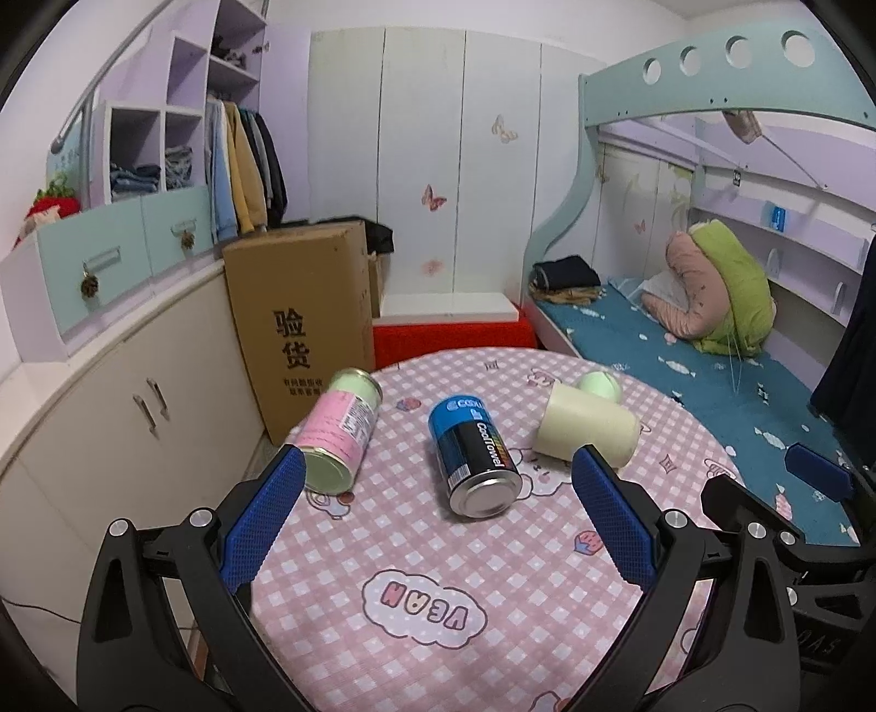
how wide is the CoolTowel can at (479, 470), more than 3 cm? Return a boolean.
True

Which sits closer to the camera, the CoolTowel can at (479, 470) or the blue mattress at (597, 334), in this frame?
The CoolTowel can.

